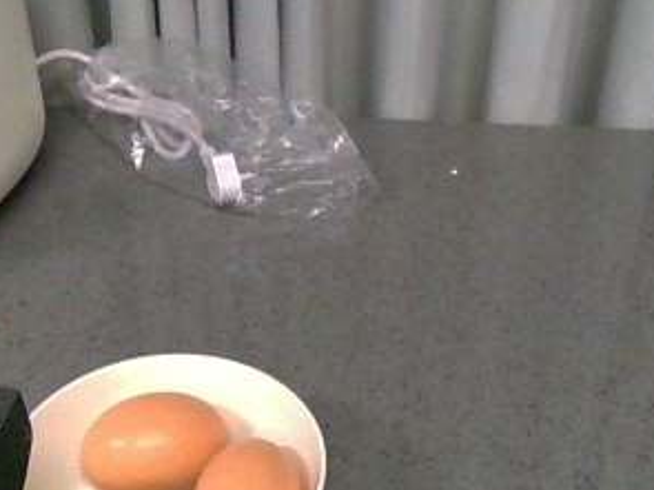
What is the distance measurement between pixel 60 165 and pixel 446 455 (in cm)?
36.6

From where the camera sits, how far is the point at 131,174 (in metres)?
0.614

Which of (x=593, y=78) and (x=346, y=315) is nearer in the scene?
(x=346, y=315)

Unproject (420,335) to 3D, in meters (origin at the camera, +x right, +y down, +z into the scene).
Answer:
(0.049, 0.048, 0.470)

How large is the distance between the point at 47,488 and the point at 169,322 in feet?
0.475

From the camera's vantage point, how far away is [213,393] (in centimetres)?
37.5

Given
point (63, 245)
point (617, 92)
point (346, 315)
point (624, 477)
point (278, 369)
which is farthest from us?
point (617, 92)

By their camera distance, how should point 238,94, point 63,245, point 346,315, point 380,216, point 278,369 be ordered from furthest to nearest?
point 238,94 → point 380,216 → point 63,245 → point 346,315 → point 278,369

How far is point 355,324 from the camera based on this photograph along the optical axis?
0.476 metres

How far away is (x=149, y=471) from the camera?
0.341 m

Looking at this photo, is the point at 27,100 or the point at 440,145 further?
the point at 440,145

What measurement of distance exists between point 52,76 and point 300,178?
0.828 ft

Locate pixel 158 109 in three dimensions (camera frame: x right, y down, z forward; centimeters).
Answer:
(-12.4, -10.0, 64.4)

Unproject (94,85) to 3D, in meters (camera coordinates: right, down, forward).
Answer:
(-0.180, -0.124, 0.674)

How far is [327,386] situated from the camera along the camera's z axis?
0.433 m

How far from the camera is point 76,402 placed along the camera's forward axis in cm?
35.8

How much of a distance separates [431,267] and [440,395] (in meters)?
0.113

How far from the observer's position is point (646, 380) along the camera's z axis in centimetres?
44.4

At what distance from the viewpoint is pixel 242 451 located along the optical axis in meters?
0.338

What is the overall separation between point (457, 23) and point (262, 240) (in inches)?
10.62

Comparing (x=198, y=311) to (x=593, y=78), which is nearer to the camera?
(x=198, y=311)

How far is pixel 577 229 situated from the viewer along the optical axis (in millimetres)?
570

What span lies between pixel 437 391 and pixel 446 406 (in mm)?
11
